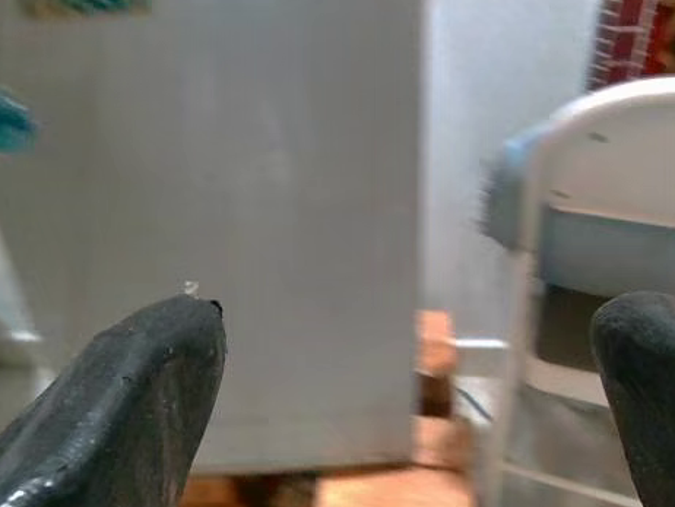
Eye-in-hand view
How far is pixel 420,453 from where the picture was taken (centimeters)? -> It's 82.3 cm away.
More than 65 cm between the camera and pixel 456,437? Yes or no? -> Yes
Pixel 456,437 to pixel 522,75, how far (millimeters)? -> They're about 568 mm apart.
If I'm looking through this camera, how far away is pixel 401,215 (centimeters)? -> Maybe 63.0 cm.
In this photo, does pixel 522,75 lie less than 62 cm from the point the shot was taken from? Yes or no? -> No
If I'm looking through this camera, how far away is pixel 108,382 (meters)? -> Pixel 108,382 sits about 0.068 m away.
